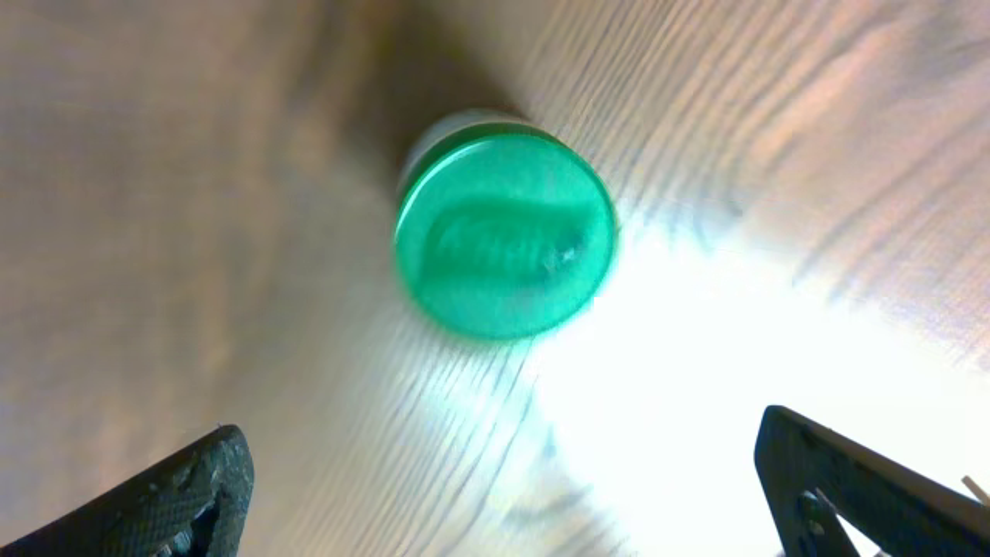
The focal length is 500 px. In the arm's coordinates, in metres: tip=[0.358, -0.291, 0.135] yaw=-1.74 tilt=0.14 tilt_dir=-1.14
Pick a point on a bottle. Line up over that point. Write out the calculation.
Bottle: pixel (503, 232)
Spot straight below the gripper: (466, 315)
Offset right in the picture: about 0.011 m
Offset up in the picture: about 0.026 m
Picture right, in the arm's axes = (cos(yaw), sin(yaw)) = (cos(-1.74), sin(-1.74)) = (-0.168, -0.986)
Picture up, in the arm's axes = (-sin(yaw), cos(yaw)) = (0.986, -0.168)
Move = offset right * picture right + offset up * picture up = 0.011 * (-0.168, -0.986) + 0.026 * (0.986, -0.168) = (0.024, -0.015) m
Goal = tip + move = (0.358, -0.291) + (0.024, -0.015) = (0.382, -0.306) m
Length of the move = sqrt(0.024^2 + (-0.015)^2) = 0.028 m
Already lined up (within 0.02 m)? 0.028 >= 0.02, so no
